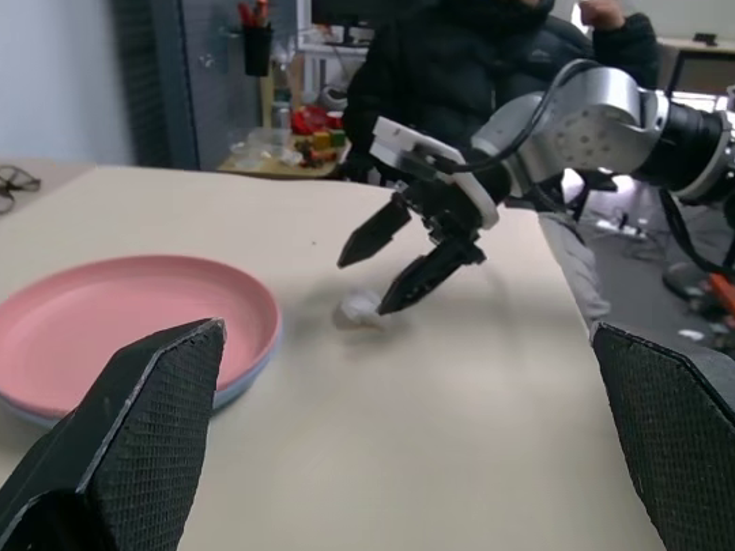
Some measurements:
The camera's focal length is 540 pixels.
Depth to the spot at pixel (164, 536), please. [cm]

Around 7.3 centimeters

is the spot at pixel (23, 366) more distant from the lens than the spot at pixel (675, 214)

No

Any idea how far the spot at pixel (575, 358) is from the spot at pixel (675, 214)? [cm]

Around 14.2 centimeters

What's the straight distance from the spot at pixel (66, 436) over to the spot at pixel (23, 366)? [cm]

Around 32.7 centimeters

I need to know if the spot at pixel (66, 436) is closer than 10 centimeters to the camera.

Yes

